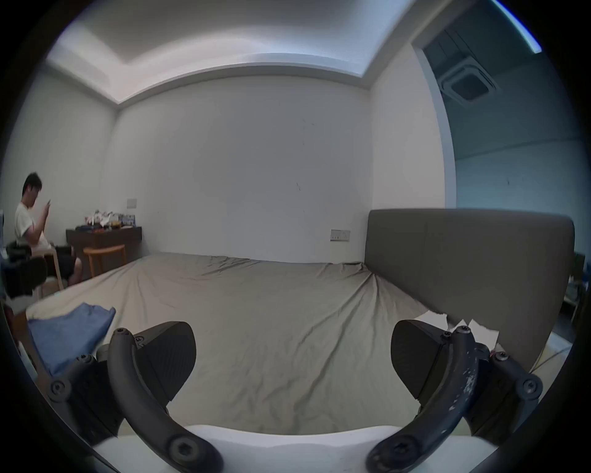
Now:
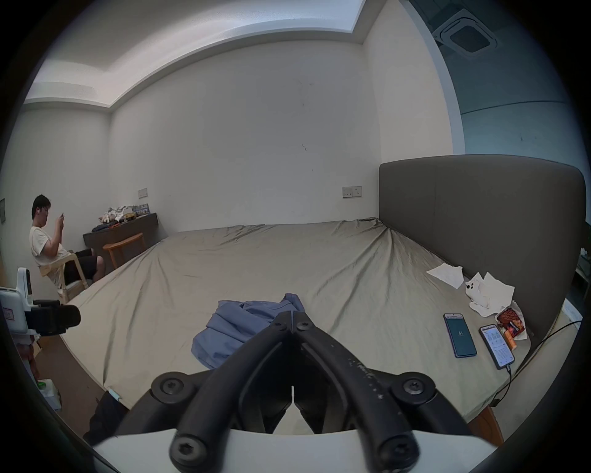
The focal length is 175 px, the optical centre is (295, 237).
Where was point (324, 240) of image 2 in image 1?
[309, 283]
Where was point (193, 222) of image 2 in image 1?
[177, 245]
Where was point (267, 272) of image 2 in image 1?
[250, 313]
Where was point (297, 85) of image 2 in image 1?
[300, 123]
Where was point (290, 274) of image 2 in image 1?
[274, 318]
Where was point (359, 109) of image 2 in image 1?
[355, 154]
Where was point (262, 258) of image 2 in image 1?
[245, 297]
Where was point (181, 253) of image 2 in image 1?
[162, 277]
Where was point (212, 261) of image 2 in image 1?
[193, 292]
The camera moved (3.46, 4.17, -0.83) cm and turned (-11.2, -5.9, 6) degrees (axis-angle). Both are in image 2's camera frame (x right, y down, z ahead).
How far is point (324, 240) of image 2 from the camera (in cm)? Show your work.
Same point in image 1: (309, 283)
Lens distortion: small
With the camera's turn undone = (309, 283) rotated by (11.2, 5.9, -6) degrees = (330, 246)
Disparity in x = 330 - 324 = 6 px, too small to triangulate
Depth by eye ≈ 106.7 cm
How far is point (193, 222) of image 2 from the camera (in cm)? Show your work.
Same point in image 1: (177, 245)
Lens distortion: too large to triangulate
Depth by eye ≈ 153.4 cm
